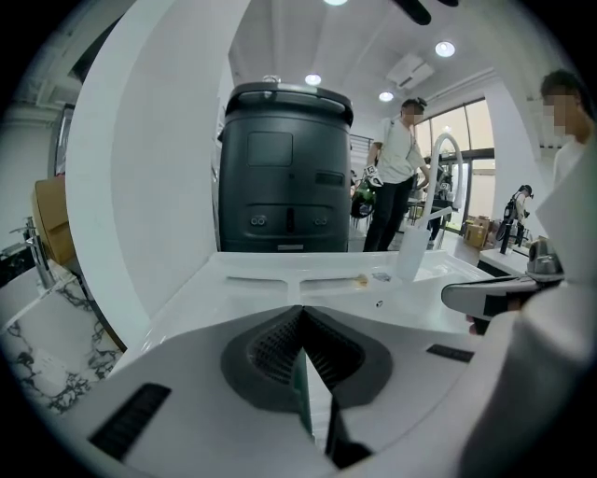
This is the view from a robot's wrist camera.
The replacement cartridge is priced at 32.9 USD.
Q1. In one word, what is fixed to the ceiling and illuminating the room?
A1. Lights

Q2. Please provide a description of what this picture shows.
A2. A wide-angle view over a grey gripper shows a glossy white surface with a curved faucet, a tall dark unit behind it, and several people in a bright white room.

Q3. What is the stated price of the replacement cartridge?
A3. 32.9 USD

Q4. How far does the camera sit from the dark bin at (284, 168)? (in cm) Reply in plain English.
A4. From the viewpoint of this photo, the dark bin at (284, 168) is 44.9 centimetres away.

Q5. Say how far the dark bin at (284, 168) is from point (258, 133). (in cm) Reply in plain English.
A5. As the crow flies, the dark bin at (284, 168) to point (258, 133) is 15.6 centimetres.

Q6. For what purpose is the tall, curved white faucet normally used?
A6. Dispensing water

